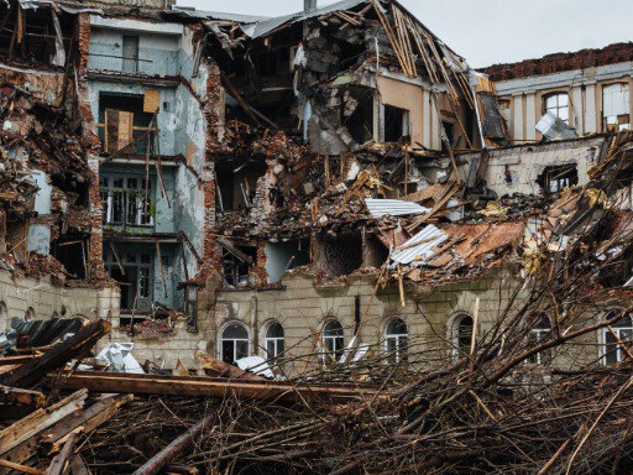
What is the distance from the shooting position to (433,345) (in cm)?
1213

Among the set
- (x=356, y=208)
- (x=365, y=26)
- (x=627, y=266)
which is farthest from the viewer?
(x=365, y=26)

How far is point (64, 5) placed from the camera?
38.3 m

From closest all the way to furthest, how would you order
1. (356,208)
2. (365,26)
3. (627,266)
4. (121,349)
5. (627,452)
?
(627,452), (121,349), (627,266), (356,208), (365,26)

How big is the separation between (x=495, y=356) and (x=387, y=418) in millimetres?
943

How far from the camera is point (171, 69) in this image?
38749 mm

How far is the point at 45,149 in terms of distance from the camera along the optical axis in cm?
3587

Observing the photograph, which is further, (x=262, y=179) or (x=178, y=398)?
(x=262, y=179)

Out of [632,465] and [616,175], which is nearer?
[632,465]

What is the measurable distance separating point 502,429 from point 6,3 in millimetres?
30980

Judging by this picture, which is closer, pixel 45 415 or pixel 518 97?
pixel 45 415

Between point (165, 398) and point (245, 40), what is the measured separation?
2925cm

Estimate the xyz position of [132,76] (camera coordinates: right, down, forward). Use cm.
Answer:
(-521, -458, 3796)

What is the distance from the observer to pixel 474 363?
10.1m

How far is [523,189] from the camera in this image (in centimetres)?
3470

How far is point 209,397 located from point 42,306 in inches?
847

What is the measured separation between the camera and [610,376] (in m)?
10.2

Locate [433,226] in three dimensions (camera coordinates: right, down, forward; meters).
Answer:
(2.63, -0.24, 30.33)

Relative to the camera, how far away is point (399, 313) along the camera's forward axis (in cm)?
2785

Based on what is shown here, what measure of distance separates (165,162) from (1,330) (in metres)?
25.5

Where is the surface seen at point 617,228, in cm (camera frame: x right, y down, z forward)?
(588, -18, 2634)

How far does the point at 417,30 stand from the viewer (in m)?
40.2

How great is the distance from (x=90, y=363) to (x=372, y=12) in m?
28.9
